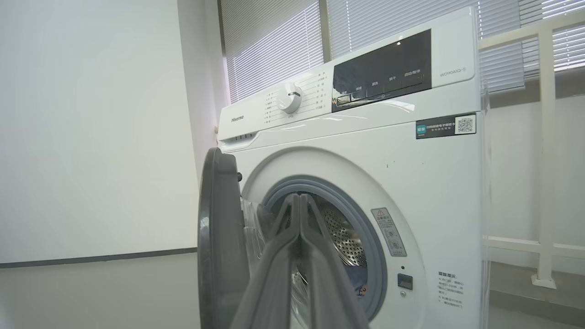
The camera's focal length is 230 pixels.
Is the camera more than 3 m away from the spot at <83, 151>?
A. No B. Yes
A. No

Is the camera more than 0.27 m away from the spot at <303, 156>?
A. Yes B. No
A. Yes

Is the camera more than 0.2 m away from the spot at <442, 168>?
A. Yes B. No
A. Yes

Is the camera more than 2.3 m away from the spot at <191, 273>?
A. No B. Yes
A. No

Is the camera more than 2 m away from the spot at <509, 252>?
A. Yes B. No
B. No

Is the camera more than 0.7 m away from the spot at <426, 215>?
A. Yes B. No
B. No

